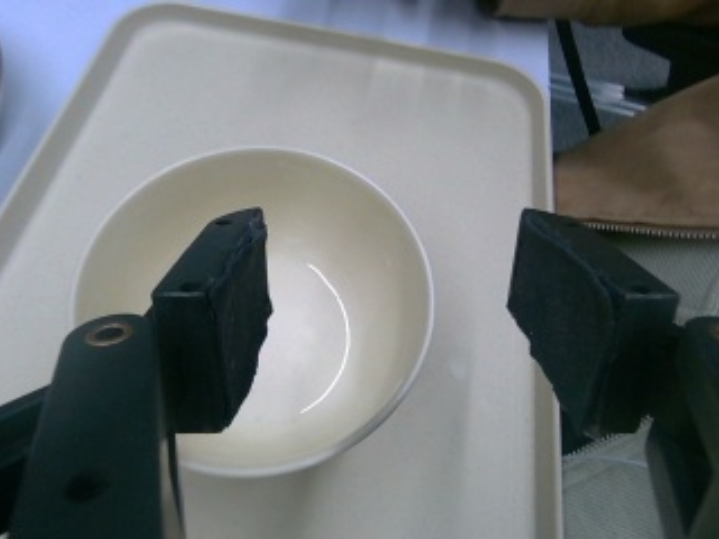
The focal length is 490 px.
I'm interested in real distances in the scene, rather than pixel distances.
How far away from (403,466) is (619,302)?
14.9 cm

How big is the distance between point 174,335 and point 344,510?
143 mm

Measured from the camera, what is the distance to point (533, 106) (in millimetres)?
304

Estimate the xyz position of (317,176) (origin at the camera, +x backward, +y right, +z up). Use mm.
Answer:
(-196, -17, 37)

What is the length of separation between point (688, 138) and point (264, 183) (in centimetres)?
26.2

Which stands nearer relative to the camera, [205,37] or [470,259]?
[470,259]

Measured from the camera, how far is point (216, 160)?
187 mm

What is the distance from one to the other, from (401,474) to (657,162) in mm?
246

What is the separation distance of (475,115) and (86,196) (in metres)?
0.223

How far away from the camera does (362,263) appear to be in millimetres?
213

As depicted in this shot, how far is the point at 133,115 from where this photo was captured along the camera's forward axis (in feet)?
0.901

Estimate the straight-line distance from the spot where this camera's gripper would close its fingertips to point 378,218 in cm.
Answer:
8.7

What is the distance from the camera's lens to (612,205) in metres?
0.300

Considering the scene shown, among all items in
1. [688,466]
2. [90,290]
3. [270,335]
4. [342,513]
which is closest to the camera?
[688,466]

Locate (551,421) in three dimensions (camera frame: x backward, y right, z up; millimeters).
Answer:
(-213, 84, -66)

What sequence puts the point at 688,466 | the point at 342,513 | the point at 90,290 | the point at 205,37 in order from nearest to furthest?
the point at 688,466 → the point at 90,290 → the point at 342,513 → the point at 205,37

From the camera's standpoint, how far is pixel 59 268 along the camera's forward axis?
9.00 inches

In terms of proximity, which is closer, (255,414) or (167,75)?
(255,414)

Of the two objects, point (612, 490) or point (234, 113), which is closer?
point (612, 490)

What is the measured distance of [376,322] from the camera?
0.213 metres

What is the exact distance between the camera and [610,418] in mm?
84

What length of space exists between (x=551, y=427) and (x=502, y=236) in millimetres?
98

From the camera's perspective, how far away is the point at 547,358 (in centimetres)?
9.6

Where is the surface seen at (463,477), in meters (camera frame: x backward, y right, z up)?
(-0.202, 0.043, -0.086)

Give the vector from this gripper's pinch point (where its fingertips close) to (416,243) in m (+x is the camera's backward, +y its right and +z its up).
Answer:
(-0.072, 0.017, 0.005)

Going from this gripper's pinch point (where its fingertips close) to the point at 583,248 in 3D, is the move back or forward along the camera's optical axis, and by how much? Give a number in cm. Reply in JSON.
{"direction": "back", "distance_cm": 1.8}

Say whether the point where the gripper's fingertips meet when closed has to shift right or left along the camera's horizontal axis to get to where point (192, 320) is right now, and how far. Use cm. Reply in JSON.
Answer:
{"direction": "left", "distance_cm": 3.2}
